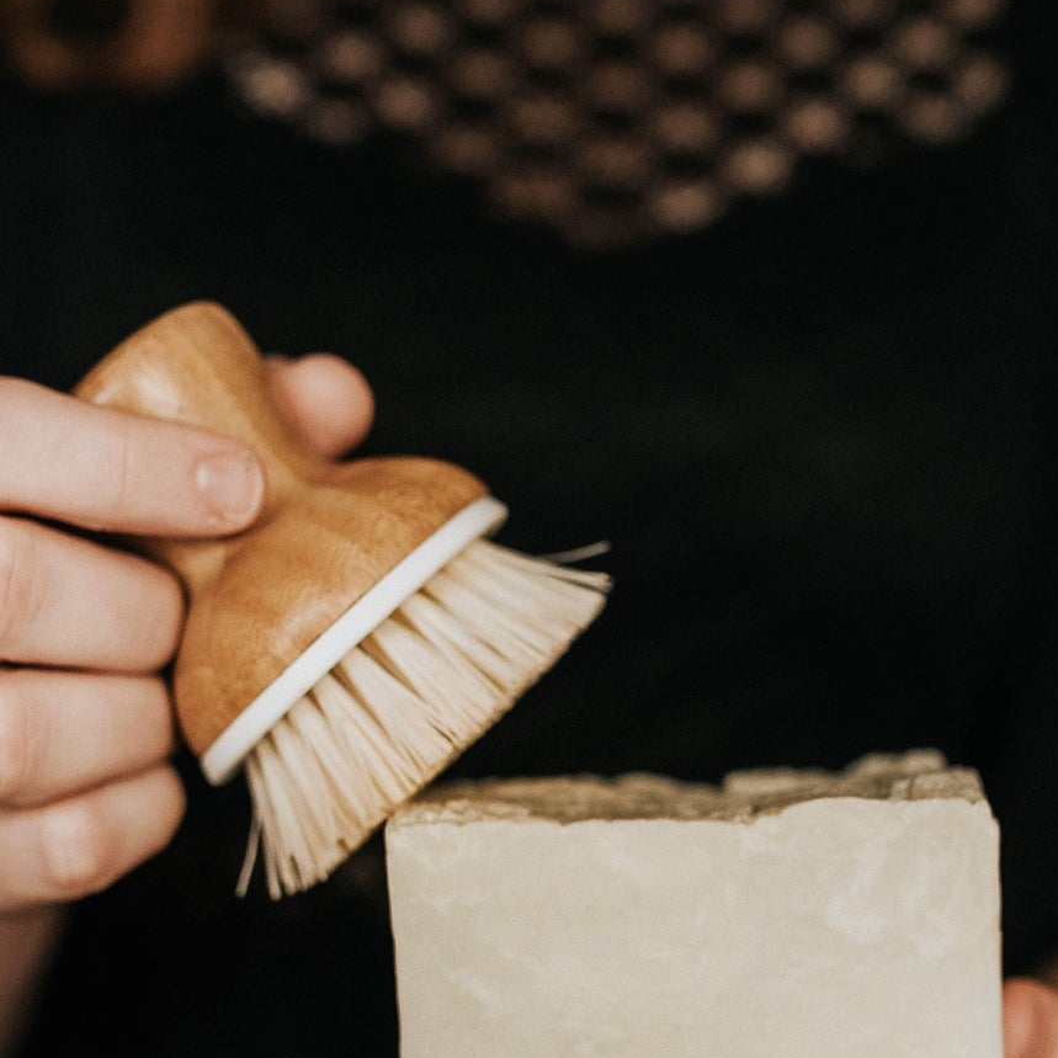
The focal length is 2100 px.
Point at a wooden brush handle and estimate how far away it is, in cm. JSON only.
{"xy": [291, 526], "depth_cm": 34.4}
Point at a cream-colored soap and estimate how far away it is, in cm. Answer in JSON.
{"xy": [702, 993], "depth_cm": 37.3}
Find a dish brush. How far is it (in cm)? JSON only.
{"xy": [333, 606], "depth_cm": 33.5}
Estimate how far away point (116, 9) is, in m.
0.48
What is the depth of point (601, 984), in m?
0.37
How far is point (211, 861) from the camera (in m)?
0.39
